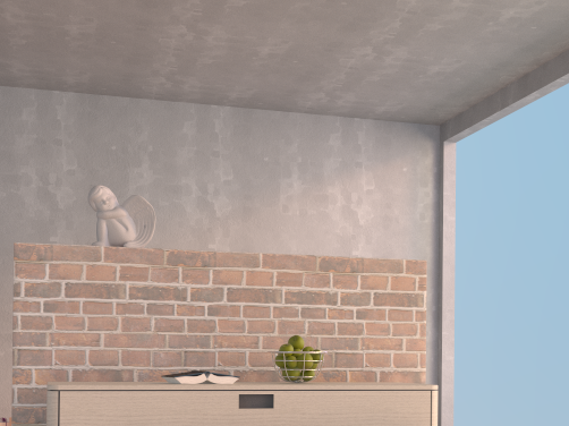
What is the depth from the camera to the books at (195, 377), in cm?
312.8
